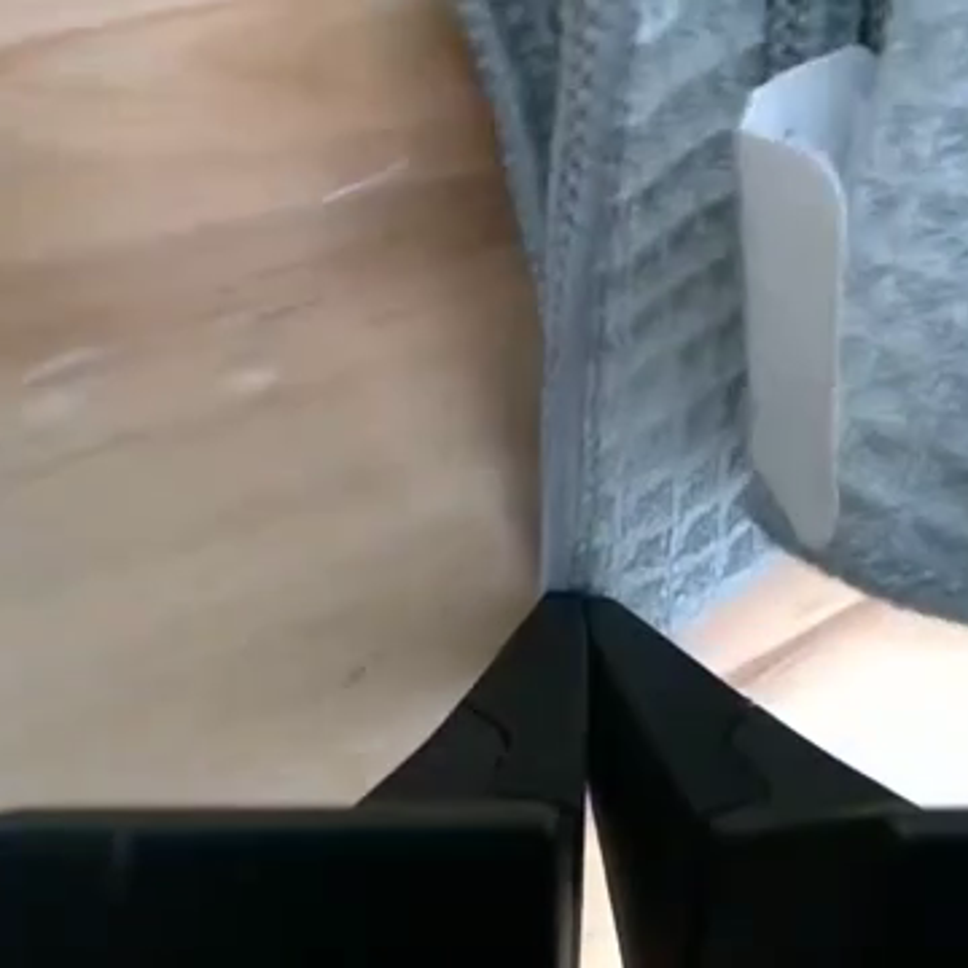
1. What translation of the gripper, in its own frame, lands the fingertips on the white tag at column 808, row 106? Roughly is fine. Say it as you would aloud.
Right: twenty-three millimetres, up: sixty-three millimetres and forward: six millimetres
